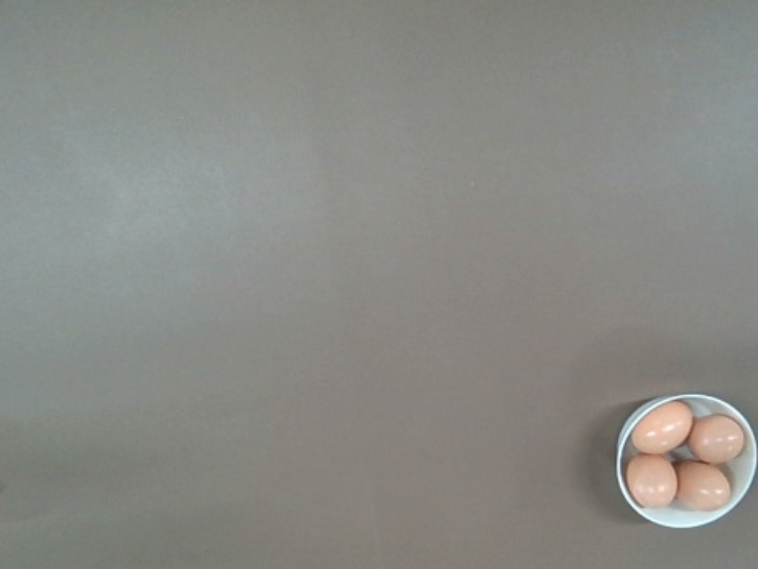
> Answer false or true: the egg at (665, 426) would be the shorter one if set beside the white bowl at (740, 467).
true
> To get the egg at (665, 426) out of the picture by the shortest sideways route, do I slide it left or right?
right
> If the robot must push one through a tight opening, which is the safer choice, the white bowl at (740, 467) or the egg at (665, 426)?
the egg
